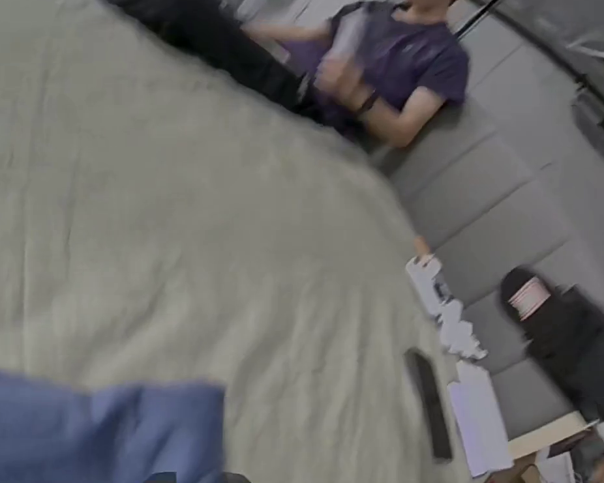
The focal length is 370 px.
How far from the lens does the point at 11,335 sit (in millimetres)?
188

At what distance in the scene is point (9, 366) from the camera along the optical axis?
0.17m

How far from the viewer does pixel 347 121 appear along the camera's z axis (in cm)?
101.4

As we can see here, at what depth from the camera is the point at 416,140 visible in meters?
1.07

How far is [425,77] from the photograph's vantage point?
3.235 feet

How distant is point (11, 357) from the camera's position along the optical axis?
0.18 m

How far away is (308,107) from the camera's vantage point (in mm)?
947
